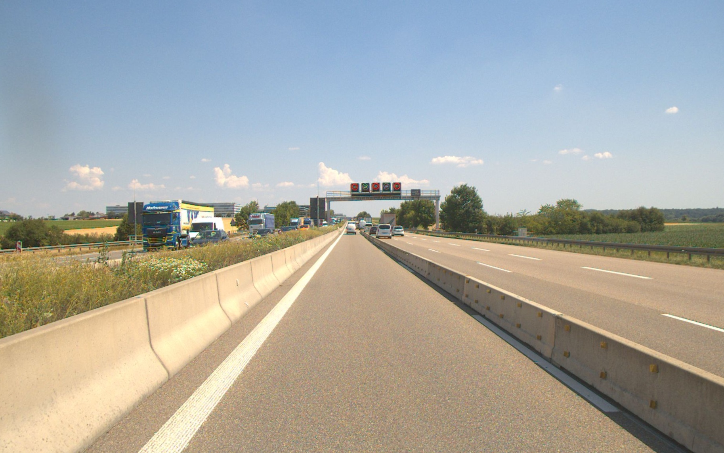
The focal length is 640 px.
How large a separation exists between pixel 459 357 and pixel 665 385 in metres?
3.03

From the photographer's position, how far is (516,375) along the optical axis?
6765mm

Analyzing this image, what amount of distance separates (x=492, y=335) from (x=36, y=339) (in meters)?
6.59

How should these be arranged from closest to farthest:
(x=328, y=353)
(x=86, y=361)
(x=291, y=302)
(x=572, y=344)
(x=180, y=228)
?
1. (x=86, y=361)
2. (x=572, y=344)
3. (x=328, y=353)
4. (x=291, y=302)
5. (x=180, y=228)

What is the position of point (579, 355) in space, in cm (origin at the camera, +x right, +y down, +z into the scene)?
(232, 131, 683)

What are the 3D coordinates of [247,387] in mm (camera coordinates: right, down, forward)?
(-1087, 1461, 6089)

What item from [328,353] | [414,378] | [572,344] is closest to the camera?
[414,378]

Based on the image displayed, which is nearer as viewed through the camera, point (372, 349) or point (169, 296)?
point (169, 296)

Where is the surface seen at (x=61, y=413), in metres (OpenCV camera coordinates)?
(-2.02, 1.20, 4.31)

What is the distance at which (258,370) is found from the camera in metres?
6.95

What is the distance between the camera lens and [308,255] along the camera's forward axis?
29496mm

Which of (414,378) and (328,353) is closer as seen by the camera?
(414,378)

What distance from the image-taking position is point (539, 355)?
7.87m

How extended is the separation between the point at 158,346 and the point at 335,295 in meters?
8.21

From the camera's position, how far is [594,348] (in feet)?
21.1

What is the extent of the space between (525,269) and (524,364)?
56.4 ft

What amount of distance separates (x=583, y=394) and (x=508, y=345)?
2543 millimetres

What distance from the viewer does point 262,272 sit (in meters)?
14.6

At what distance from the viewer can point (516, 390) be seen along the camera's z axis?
6103 millimetres

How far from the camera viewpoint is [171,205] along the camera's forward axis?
170 ft

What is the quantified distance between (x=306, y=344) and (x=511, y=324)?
3.17 m

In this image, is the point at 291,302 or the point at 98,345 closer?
the point at 98,345

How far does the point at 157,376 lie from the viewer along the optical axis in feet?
20.0
